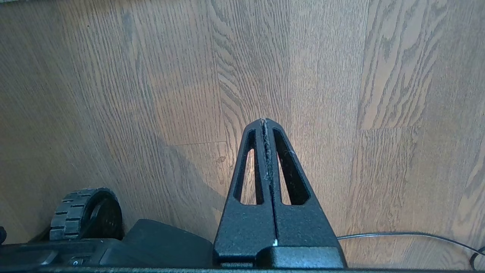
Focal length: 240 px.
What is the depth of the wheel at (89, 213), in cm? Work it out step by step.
Physical size ≈ 12.2 cm
Edge pixels: (54, 214), (121, 213)
Size in pixels = √((121 - 54)² + (214 - 213)²) = 67 px
Depth = focal length × physical size / size in pixels = 240 × 12.2 / 67 = 43.7 cm
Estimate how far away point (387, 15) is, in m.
0.382
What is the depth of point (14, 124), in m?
0.468
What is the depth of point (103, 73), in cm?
42.6
